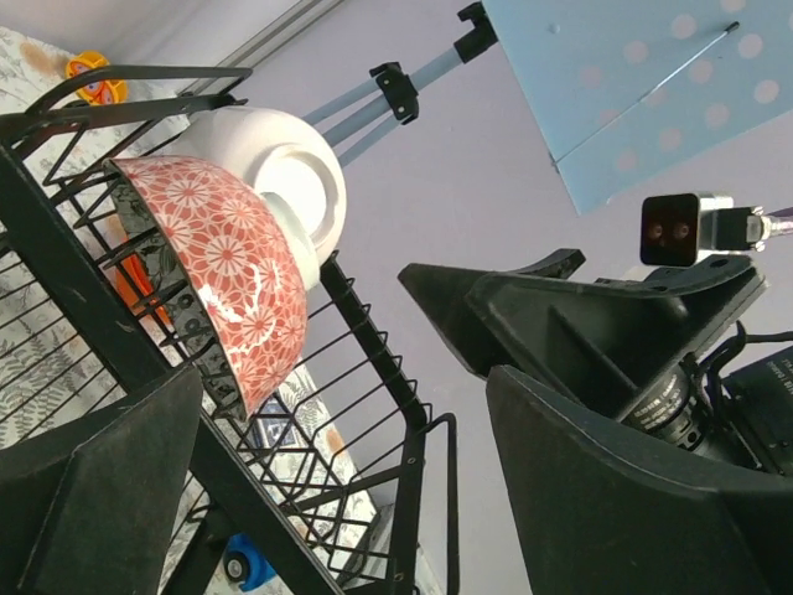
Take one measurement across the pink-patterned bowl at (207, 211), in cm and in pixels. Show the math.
Actual span: about 9.2 cm
Edge pixels: (165, 157), (281, 382)
Apparent span = sqrt((281 - 165)^2 + (382 - 157)^2) = 253 px
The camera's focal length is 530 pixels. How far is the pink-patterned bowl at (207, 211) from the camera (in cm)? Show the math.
Distance from the camera = focal length * actual span / apparent span = 530 * 9.2 / 253 = 19.3 cm
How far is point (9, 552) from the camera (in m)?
0.064
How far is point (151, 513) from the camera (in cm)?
10.9
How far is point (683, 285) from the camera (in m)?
0.220
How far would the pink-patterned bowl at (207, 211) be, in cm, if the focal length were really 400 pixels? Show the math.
Distance from the camera = focal length * actual span / apparent span = 400 * 9.2 / 253 = 14.5 cm
